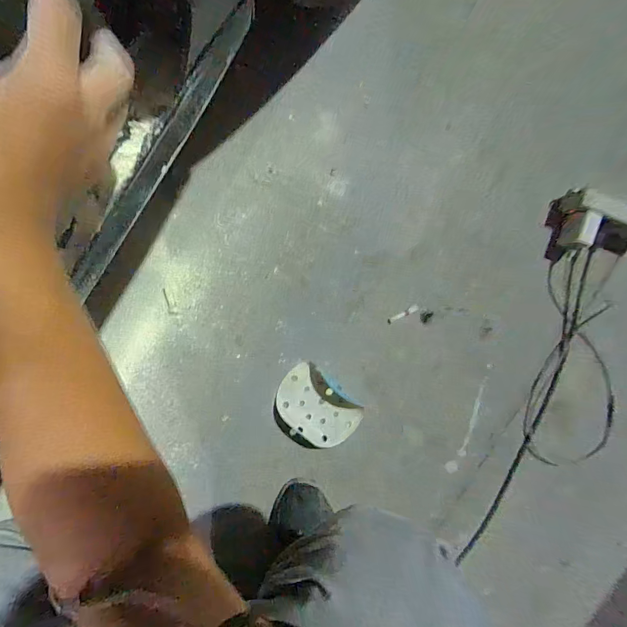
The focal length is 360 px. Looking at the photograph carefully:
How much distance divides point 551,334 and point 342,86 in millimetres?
539

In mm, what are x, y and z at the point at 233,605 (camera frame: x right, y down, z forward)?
(-53, 191, 233)

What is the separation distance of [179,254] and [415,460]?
20.50 inches

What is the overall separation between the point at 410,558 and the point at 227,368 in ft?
1.305

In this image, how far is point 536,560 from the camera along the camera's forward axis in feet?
2.196

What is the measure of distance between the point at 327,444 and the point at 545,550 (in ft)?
1.521

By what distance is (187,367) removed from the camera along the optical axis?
0.566 m

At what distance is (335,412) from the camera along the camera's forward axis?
22.95 inches

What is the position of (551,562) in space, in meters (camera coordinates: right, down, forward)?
(0.431, 0.453, 0.647)

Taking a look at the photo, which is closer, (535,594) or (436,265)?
(436,265)

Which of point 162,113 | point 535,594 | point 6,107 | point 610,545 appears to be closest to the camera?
point 6,107

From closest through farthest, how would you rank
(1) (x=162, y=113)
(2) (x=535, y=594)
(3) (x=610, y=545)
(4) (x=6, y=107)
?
(4) (x=6, y=107) < (1) (x=162, y=113) < (3) (x=610, y=545) < (2) (x=535, y=594)

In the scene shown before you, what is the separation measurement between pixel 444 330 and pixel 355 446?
0.245 meters

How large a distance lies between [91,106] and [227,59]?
205 millimetres

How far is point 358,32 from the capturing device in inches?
22.58

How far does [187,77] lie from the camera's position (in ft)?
1.025

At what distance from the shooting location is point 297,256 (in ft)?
1.862

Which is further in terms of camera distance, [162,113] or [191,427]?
[191,427]

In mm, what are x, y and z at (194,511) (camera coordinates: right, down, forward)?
(-192, 318, 573)

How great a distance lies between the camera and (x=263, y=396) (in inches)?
22.85

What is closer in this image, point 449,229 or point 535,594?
point 449,229

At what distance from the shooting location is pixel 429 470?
2.022 feet

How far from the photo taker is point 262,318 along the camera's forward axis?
57.3 centimetres
